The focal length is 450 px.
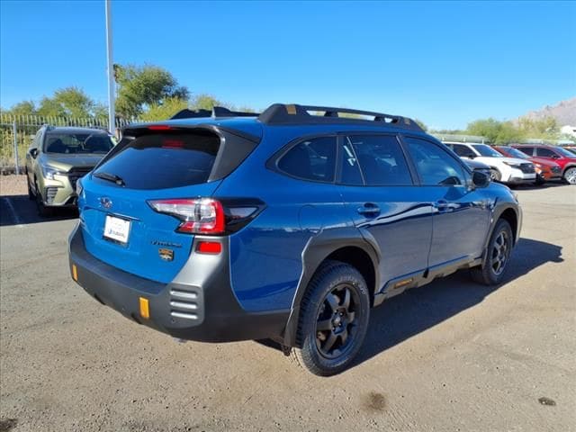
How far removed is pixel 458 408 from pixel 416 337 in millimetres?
981

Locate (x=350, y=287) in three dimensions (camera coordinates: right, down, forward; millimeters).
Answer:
(455, 520, 3248)

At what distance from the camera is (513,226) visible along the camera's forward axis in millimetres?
5469

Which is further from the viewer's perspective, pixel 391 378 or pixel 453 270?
pixel 453 270

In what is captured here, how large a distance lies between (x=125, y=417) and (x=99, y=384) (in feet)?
1.47

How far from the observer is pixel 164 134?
314 cm

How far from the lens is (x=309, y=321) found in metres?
2.92

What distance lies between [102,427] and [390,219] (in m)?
2.37

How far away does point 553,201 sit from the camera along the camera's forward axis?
45.4 ft

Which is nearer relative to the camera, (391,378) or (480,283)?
(391,378)

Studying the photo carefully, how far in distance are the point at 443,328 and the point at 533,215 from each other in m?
8.09

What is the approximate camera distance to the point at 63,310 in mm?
4203

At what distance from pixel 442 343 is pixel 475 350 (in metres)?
0.26

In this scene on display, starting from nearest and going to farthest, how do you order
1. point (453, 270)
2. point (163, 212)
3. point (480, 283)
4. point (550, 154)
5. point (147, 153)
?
point (163, 212) → point (147, 153) → point (453, 270) → point (480, 283) → point (550, 154)

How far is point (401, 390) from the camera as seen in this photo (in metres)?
3.04

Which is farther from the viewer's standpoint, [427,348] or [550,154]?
[550,154]

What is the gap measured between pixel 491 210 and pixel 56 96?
38.0 m

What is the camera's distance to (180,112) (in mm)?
3834

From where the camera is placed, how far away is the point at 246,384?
306cm

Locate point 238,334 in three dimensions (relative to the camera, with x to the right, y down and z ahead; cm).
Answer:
(-29, 69, 261)

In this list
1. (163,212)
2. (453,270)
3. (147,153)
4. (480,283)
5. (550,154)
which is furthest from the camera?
(550,154)

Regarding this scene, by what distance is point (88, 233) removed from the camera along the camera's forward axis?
329cm

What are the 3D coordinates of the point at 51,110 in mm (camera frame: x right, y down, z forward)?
(-18557, -8306, 35094)
